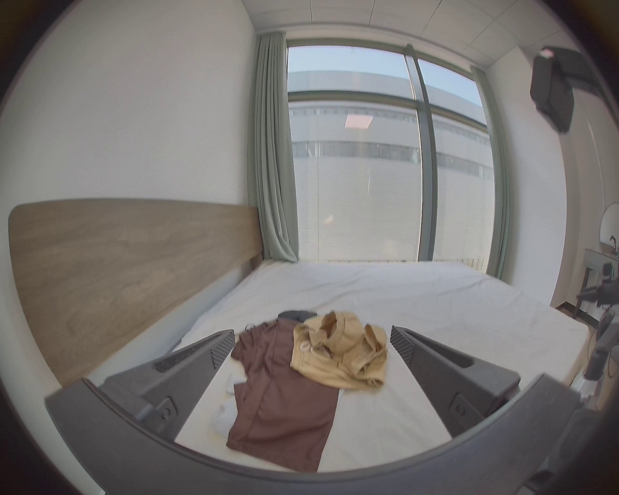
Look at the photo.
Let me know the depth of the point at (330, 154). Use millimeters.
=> 1458
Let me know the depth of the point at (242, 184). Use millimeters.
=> 1211
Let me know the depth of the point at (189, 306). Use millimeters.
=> 612
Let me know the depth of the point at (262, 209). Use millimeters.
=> 1331
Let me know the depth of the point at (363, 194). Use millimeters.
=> 1513
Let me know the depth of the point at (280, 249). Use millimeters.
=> 1393
